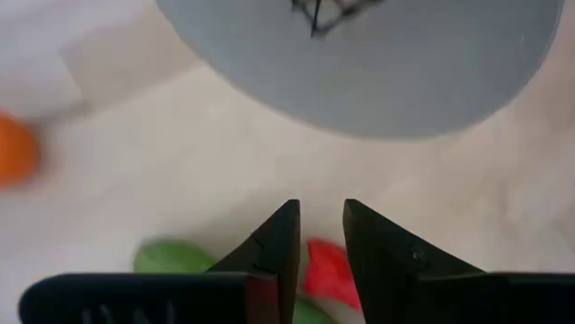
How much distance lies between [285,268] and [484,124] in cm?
27.0

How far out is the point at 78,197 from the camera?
177 millimetres

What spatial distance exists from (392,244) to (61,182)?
19.2 centimetres

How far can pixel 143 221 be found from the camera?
18.2 centimetres

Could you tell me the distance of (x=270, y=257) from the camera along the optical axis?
6.4 cm

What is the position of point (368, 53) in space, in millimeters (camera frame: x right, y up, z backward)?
(67, 89, -244)

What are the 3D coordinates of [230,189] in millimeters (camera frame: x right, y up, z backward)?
(-38, -18, -198)

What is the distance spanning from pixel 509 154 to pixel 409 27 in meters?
0.145

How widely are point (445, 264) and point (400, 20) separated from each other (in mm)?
255

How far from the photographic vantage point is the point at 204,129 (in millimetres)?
202

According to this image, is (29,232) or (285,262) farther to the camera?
(29,232)

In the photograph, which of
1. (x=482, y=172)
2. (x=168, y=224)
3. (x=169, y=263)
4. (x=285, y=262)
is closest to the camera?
(x=285, y=262)

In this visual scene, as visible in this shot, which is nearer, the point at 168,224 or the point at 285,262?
the point at 285,262

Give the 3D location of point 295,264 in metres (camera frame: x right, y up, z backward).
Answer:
(0.002, -0.028, -0.082)

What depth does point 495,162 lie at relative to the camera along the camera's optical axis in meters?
0.256

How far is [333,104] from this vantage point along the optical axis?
0.227m

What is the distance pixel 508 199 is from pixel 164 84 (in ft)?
0.955

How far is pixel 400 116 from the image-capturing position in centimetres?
23.9

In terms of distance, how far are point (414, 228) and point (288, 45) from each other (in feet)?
0.557

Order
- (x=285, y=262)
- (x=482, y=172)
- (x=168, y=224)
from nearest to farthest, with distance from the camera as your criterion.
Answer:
(x=285, y=262)
(x=168, y=224)
(x=482, y=172)

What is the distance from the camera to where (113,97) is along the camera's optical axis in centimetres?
19.1

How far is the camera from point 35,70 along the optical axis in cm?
18.3
